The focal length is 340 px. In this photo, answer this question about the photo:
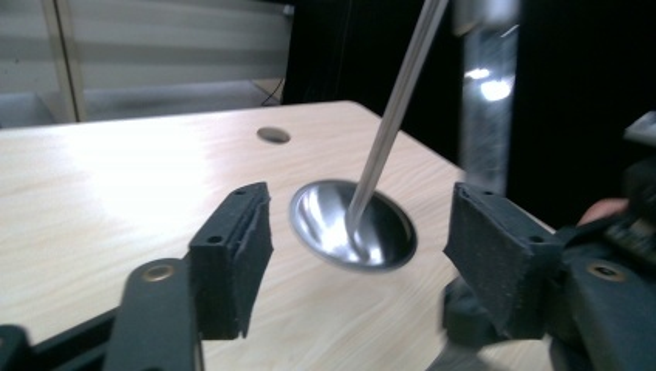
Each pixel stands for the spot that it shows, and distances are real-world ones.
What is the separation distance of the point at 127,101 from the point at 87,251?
5.552ft

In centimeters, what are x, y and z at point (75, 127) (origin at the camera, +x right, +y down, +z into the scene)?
(-29.3, -6.8, 38.6)

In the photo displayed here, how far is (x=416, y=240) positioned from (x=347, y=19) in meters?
0.976

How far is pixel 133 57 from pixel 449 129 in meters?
1.189

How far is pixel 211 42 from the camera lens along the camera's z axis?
1453mm

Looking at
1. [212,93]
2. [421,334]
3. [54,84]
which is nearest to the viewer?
[421,334]

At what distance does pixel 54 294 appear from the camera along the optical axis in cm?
23.1

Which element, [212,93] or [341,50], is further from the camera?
[212,93]

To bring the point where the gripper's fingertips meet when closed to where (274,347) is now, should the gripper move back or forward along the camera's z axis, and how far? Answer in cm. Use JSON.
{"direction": "forward", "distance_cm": 12.7}

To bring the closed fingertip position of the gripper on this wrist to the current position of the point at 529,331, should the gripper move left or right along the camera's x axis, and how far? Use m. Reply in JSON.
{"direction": "right", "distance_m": 0.035}

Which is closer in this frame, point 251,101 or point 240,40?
point 240,40

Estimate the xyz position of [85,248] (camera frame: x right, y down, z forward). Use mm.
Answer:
(-193, 50, 266)

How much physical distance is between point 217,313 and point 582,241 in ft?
0.619

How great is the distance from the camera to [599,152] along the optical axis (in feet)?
2.335

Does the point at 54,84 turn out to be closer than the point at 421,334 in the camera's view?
No

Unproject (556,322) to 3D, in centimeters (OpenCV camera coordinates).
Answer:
(4.6, 2.8, 6.8)

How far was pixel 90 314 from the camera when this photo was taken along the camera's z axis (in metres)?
0.226

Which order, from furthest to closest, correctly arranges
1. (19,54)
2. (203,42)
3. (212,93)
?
(212,93)
(203,42)
(19,54)

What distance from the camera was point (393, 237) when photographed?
36.3 cm

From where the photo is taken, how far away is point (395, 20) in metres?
1.006

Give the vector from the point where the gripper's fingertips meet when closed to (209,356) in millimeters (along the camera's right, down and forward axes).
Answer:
(-89, 107, 110)

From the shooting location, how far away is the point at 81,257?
0.847ft

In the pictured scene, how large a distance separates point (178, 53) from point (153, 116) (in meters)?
0.396

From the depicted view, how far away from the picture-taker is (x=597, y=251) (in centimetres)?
16.6

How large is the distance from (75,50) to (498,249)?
1487mm

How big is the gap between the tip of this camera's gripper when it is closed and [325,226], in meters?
0.236

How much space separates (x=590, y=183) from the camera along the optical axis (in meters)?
0.735
